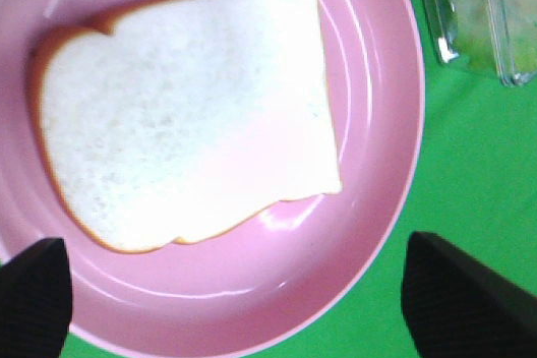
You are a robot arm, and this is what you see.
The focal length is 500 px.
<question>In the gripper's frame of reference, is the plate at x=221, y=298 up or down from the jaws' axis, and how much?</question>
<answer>down 89 millimeters</answer>
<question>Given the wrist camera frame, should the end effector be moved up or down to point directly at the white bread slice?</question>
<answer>up</answer>
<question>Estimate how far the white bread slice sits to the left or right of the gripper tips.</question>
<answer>left 21 millimeters</answer>
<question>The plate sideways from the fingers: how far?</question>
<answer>left 6 millimeters</answer>
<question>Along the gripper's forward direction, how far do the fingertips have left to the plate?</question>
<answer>102 millimeters</answer>
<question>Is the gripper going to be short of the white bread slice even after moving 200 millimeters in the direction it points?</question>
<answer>no</answer>
